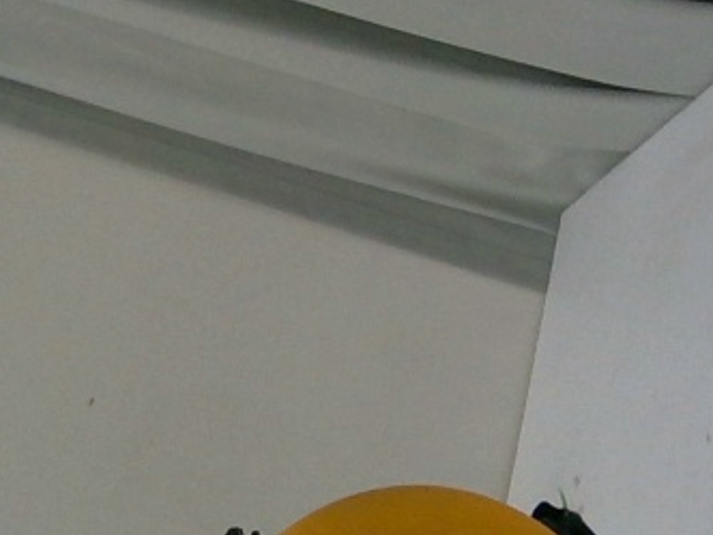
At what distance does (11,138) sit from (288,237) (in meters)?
0.281

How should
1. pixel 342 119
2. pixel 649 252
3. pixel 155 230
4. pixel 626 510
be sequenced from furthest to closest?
1. pixel 155 230
2. pixel 342 119
3. pixel 649 252
4. pixel 626 510

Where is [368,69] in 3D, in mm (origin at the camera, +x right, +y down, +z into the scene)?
(8, -151, 679)

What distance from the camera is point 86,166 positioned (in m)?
0.816

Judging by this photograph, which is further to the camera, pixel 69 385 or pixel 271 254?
pixel 271 254

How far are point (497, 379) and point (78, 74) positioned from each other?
48.9 centimetres

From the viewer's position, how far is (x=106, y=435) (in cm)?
76.6

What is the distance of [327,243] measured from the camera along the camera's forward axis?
0.855 meters

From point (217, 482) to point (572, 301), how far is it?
374 millimetres

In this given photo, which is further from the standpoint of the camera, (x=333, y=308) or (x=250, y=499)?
(x=333, y=308)

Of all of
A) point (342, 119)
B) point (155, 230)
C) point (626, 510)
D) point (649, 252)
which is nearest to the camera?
point (626, 510)

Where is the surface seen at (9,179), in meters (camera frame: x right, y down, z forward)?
(-0.329, -0.084, 0.797)

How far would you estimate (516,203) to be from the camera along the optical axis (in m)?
0.885

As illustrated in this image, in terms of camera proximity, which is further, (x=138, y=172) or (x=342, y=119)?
(x=138, y=172)

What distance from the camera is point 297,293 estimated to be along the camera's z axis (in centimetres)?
83.7

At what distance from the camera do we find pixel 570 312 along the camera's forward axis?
0.826m

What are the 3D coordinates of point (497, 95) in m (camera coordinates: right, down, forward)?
(0.110, -0.135, 0.704)

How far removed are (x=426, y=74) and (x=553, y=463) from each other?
13.89 inches

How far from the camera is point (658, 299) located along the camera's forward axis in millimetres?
665

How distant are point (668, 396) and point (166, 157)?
1.648ft

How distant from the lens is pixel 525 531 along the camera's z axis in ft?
0.237

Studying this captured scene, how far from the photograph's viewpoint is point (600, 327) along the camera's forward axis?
2.465ft

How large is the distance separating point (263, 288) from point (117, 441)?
0.659 ft
